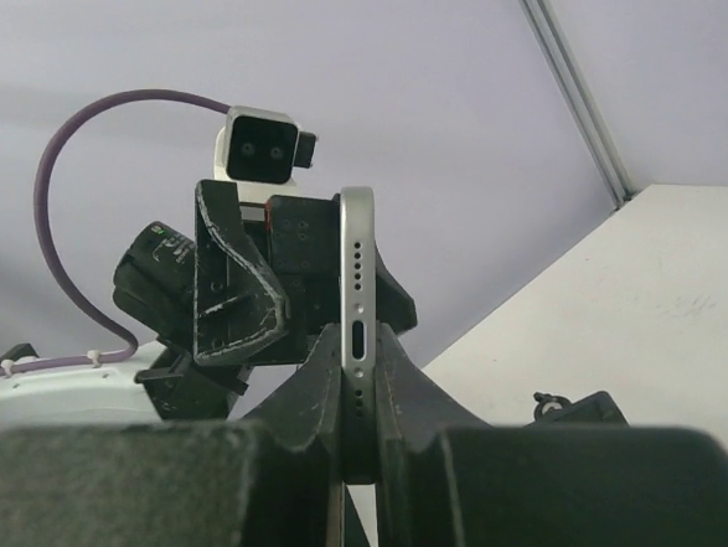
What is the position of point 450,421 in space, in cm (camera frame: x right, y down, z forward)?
(1.4, 2.3, 7.6)

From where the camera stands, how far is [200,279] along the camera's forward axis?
0.821 ft

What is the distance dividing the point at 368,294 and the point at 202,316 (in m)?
0.152

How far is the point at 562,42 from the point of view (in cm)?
79.3

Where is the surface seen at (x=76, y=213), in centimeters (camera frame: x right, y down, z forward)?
(-39.5, -8.2, 66.0)

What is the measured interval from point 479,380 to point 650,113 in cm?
48.9

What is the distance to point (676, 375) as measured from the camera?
499 mm

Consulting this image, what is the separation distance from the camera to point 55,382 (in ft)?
1.291

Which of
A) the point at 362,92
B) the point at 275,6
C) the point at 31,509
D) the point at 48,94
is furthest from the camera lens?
the point at 362,92

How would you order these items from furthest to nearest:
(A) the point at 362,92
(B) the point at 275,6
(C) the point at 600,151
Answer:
(C) the point at 600,151 > (A) the point at 362,92 > (B) the point at 275,6

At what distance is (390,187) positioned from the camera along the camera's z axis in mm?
789

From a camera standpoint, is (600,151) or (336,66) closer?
(336,66)

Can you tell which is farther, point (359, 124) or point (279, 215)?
point (359, 124)

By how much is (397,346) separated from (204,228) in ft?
0.563

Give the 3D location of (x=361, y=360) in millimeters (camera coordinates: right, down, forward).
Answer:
(-1, 20, 109)

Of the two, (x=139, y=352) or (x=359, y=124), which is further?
(x=359, y=124)

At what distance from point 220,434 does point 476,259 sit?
85.1 centimetres

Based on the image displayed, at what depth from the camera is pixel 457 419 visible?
77 millimetres

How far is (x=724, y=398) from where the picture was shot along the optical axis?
450 millimetres

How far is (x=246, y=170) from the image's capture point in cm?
30.8

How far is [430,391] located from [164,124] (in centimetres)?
68.1

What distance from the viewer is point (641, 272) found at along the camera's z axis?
0.663 m

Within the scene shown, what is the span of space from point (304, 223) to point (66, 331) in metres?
0.581
